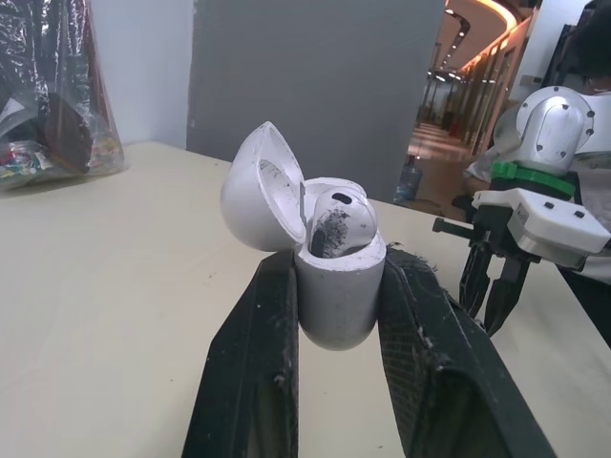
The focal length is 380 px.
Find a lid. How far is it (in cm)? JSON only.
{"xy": [257, 187], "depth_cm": 7.7}
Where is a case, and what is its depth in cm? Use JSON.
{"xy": [334, 292], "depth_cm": 7.8}
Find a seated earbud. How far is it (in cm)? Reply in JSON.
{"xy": [340, 217], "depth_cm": 8.1}
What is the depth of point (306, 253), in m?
0.080
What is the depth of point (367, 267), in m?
0.077
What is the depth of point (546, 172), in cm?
28.3
